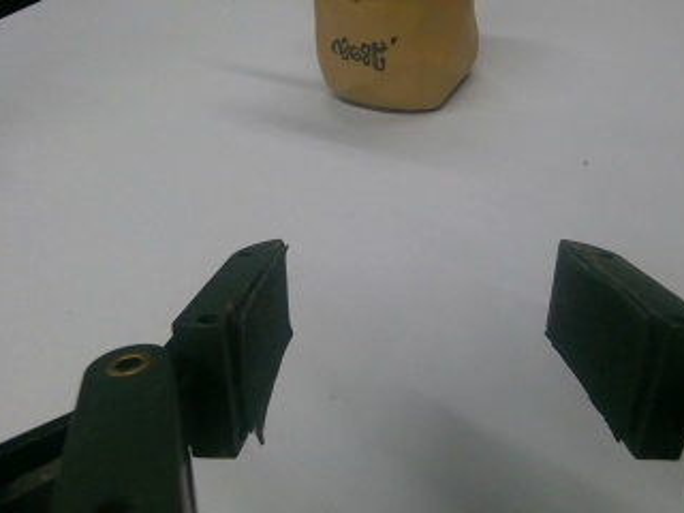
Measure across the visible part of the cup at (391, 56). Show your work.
Physical span ≈ 7.9 cm
Opposite edges: (319, 56), (475, 56)
Apparent span = 475 − 319 = 156 px
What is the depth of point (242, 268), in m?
0.087
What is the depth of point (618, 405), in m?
0.079
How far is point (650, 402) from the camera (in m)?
0.072
